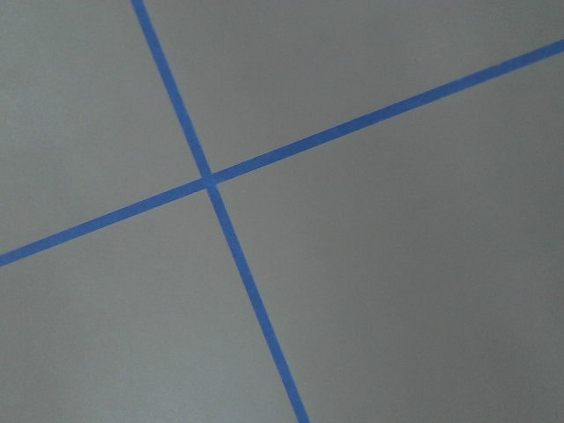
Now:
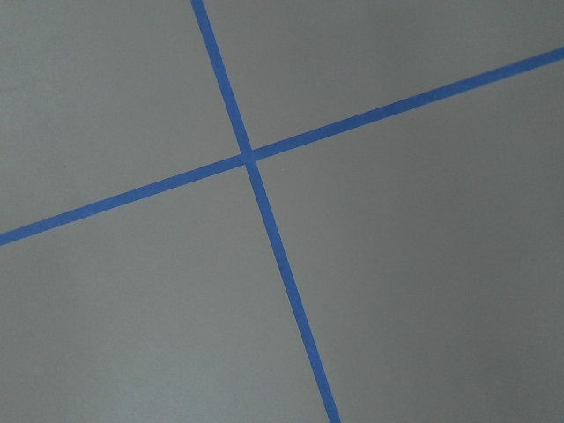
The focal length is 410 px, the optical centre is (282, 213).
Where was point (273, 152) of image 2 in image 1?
[233, 175]
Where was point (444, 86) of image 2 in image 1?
[397, 102]
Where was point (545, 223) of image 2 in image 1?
[505, 231]
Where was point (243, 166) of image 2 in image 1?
[204, 190]
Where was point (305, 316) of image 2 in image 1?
[273, 334]
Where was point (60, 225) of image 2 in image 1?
[28, 256]
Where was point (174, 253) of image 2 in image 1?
[142, 278]
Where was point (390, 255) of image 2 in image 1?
[354, 270]
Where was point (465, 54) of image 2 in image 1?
[417, 69]
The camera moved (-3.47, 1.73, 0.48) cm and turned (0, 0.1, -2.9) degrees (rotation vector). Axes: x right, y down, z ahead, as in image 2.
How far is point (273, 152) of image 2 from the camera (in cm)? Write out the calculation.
Match in image 1: (233, 175)
Lens distortion: small
With the camera's turn undone = (233, 175) rotated by (0, -0.1, 2.9) degrees = (234, 173)
Parallax in x = 234 - 273 = -39 px
Pixels from centre = 234 - 282 = -48 px
Depth = (focal length × move right - pixels from centre × move ahead) / parallax = (410 × (-3.47) - (-48) × 0.48) / (-39) = (-1422.7 - (-23.04)) / (-39) = -1399.66 / (-39) = 35.9 cm
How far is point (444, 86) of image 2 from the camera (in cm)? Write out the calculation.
Match in image 1: (397, 102)
Lens distortion: small
With the camera's turn undone = (397, 102) rotated by (0, -0.1, 2.9) degrees = (402, 108)
Parallax in x = 402 - 444 = -42 px
Pixels from centre = 402 - 282 = 120 px
Depth = (focal length × move right - pixels from centre × move ahead) / parallax = (410 × (-3.47) - 120 × 0.48) / (-42) = (-1422.7 - 57.6) / (-42) = -1480.3 / (-42) = 35.2 cm
